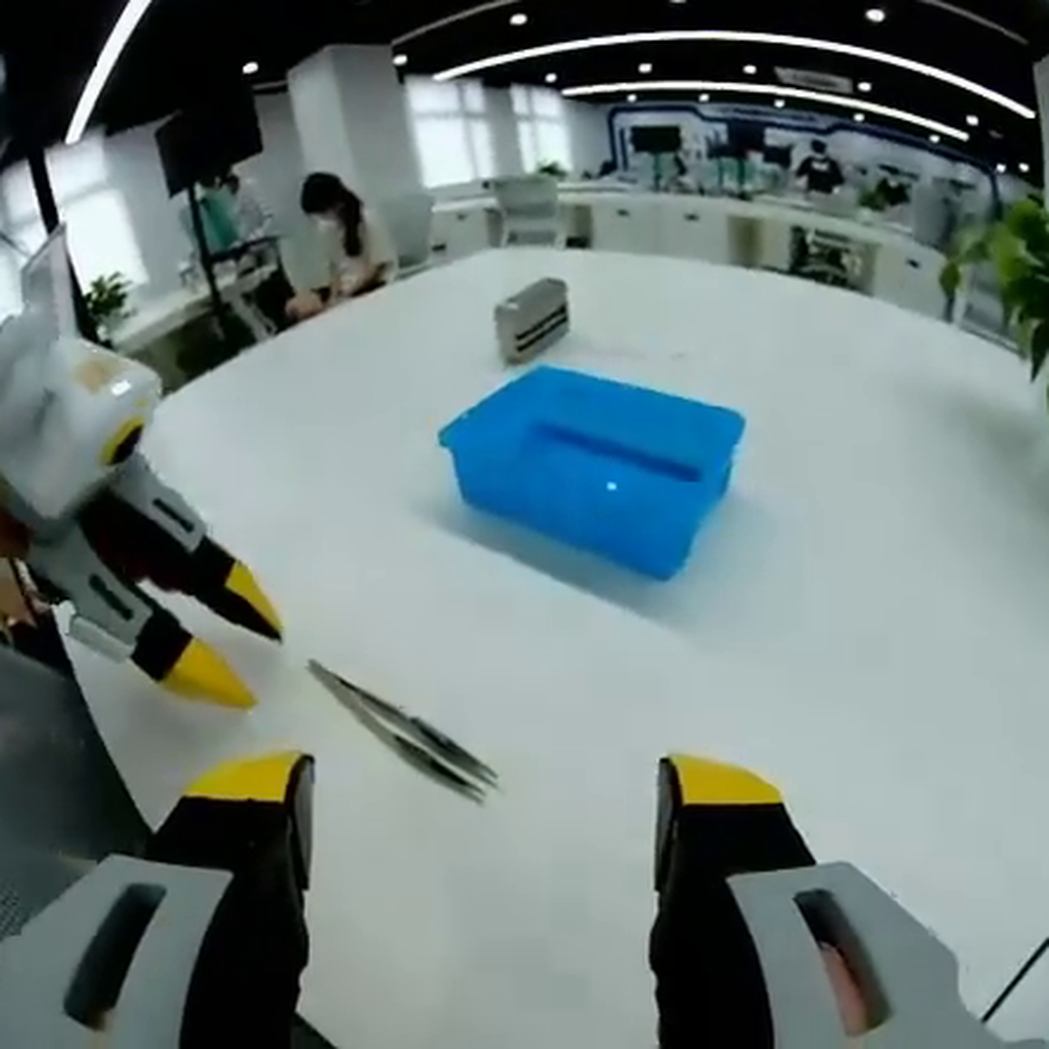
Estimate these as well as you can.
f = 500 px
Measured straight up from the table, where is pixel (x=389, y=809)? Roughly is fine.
Relative to the table, the height of pixel (x=389, y=809) is 0 centimetres.

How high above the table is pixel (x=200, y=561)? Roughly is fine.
Relative to the table, the height of pixel (x=200, y=561) is 7 centimetres.

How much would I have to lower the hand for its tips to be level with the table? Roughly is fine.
The fingertips are 8 centimetres off the table.

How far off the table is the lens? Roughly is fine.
The lens's height over the table is 20 centimetres.

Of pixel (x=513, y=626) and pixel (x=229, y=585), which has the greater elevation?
Of pixel (x=513, y=626) and pixel (x=229, y=585), pixel (x=229, y=585) is higher.

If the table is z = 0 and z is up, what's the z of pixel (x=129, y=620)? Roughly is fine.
Relative to the table, the height of pixel (x=129, y=620) is 8 centimetres.

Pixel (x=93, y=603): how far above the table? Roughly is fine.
Pixel (x=93, y=603) is 10 centimetres above the table.

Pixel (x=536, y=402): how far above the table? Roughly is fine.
Relative to the table, the height of pixel (x=536, y=402) is 3 centimetres.

